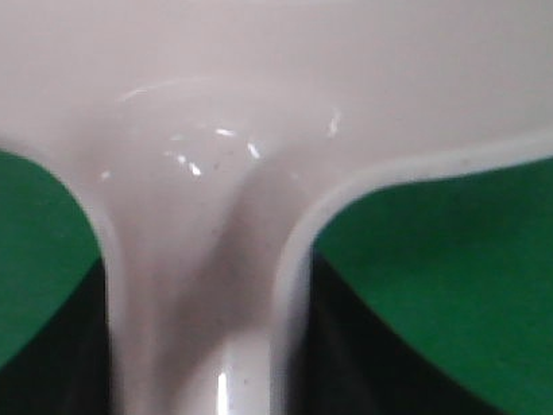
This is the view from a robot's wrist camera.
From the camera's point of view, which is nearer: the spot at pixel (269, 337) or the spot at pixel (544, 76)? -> the spot at pixel (269, 337)
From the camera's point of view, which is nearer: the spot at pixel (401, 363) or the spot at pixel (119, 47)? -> the spot at pixel (401, 363)
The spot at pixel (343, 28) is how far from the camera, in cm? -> 12.9 centimetres
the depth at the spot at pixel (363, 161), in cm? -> 11.6 centimetres
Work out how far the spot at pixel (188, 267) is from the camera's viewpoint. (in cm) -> 11.0 centimetres
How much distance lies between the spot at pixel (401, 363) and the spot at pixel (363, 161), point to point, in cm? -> 4.2 centimetres
